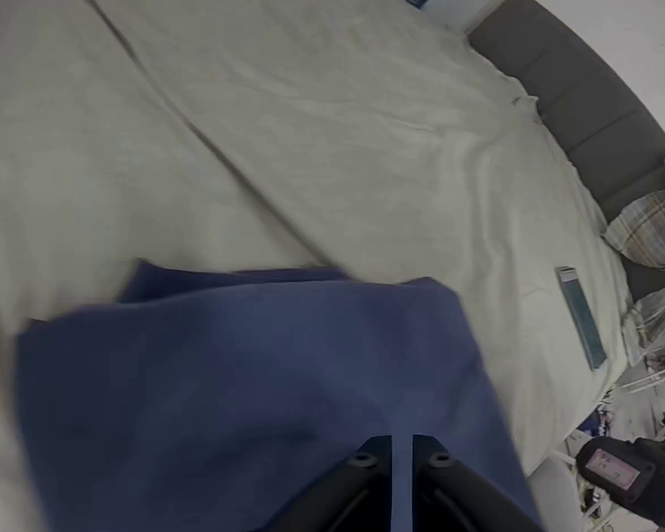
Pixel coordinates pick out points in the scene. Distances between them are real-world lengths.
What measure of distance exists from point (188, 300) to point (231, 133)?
12.7cm

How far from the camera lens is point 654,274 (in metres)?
0.430

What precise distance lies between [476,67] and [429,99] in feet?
1.365

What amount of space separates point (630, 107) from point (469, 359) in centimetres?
78.6

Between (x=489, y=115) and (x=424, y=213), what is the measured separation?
1.223 ft

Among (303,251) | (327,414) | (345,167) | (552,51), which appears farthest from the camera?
(552,51)

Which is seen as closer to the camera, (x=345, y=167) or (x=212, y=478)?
(x=212, y=478)

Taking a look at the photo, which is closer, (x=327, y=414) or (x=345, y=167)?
(x=327, y=414)

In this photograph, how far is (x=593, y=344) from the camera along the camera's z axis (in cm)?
35.8

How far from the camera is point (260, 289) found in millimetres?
165

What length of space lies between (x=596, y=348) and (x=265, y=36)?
60.6cm

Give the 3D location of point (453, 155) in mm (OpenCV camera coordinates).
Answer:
(140, -137, 356)

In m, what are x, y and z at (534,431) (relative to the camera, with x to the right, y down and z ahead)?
(0.185, 0.156, 0.231)

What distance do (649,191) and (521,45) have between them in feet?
1.941

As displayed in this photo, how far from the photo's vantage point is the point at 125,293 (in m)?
0.138

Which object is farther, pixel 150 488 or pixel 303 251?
pixel 303 251

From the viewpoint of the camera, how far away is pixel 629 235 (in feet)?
1.538

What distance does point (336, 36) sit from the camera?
0.366 meters

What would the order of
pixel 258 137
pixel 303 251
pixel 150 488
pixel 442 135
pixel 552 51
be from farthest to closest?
pixel 552 51
pixel 442 135
pixel 258 137
pixel 303 251
pixel 150 488

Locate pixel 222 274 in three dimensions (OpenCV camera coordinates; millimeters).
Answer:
(-58, 4, 165)

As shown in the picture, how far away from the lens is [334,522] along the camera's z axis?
5.8cm

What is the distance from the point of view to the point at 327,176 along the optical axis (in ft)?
0.782

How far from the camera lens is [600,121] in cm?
54.1
